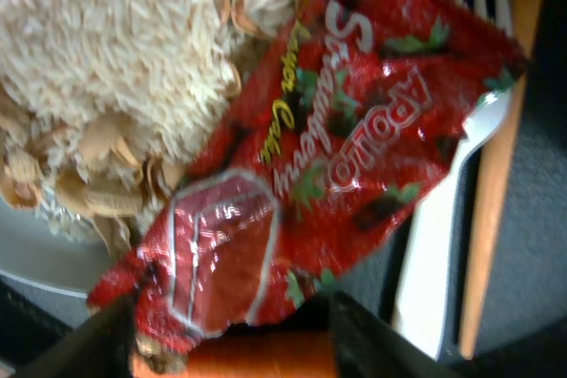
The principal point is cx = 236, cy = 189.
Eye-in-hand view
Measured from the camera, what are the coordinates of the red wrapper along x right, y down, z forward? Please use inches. (0.9, -0.3, 3.4)
